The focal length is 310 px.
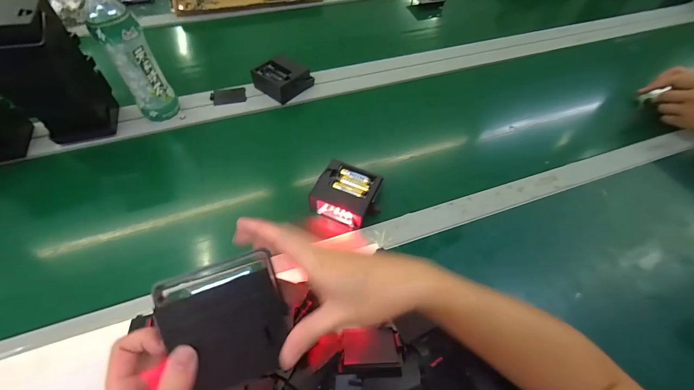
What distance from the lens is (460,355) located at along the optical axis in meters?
0.336

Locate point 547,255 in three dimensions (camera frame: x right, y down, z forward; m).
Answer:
(0.281, 0.084, 0.427)

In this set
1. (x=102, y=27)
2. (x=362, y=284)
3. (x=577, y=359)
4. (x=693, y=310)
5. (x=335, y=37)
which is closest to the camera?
(x=362, y=284)

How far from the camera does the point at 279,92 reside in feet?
1.905

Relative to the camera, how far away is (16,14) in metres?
0.368

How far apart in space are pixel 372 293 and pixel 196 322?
5.31 inches

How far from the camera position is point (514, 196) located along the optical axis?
49.3 centimetres

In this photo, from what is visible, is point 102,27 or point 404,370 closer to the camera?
point 404,370

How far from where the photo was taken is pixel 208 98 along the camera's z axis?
0.599 m

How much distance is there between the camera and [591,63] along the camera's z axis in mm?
1127

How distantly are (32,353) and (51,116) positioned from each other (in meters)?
0.344

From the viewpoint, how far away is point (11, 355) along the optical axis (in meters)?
0.337

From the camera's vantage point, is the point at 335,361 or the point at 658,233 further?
the point at 658,233

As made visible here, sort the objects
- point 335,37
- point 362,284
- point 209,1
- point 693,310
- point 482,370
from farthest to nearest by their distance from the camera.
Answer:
1. point 335,37
2. point 209,1
3. point 693,310
4. point 482,370
5. point 362,284

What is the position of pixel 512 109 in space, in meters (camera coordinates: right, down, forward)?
(0.842, -0.431, 1.550)

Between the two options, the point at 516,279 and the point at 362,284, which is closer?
the point at 362,284

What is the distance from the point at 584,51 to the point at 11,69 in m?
1.563

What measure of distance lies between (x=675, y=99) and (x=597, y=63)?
0.642 metres

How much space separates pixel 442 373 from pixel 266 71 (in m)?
0.585

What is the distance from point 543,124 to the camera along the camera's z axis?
1405 millimetres

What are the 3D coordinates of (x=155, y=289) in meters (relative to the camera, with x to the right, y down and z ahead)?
(-0.150, 0.074, 0.239)

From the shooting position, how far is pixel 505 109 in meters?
1.574

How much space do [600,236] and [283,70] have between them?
62.0 cm
